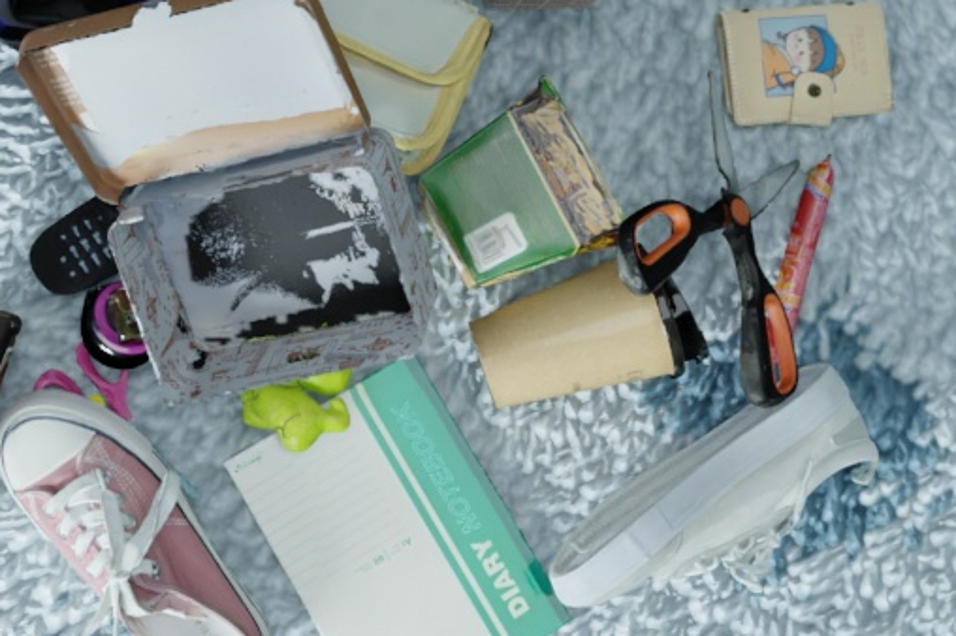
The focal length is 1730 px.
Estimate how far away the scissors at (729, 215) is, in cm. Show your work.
Opposite edges: (714, 72), (773, 404)
Actual span across the view ≈ 21.9 cm
Span in pixels = sqrt((773 - 714)^2 + (404 - 72)^2) = 337 px
Depth = focal length * actual span / span in pixels = 1730 * 21.9 / 337 = 112.4 cm
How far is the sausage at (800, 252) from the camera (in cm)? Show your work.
Opposite edges: (830, 157), (787, 322)
Actual span across the view ≈ 11.7 cm
Span in pixels = sqrt((830 - 787)^2 + (322 - 157)^2) = 171 px
Depth = focal length * actual span / span in pixels = 1730 * 11.7 / 171 = 118.4 cm
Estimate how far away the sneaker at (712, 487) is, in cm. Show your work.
Opposite edges: (559, 601), (855, 406)
Actual span across the view ≈ 23.2 cm
Span in pixels = sqrt((855 - 559)^2 + (601 - 406)^2) = 354 px
Depth = focal length * actual span / span in pixels = 1730 * 23.2 / 354 = 113.4 cm
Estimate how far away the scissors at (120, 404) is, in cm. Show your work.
Opposite edges: (36, 377), (198, 493)
Actual span across the view ≈ 13.2 cm
Span in pixels = sqrt((198 - 36)^2 + (493 - 377)^2) = 199 px
Depth = focal length * actual span / span in pixels = 1730 * 13.2 / 199 = 114.8 cm
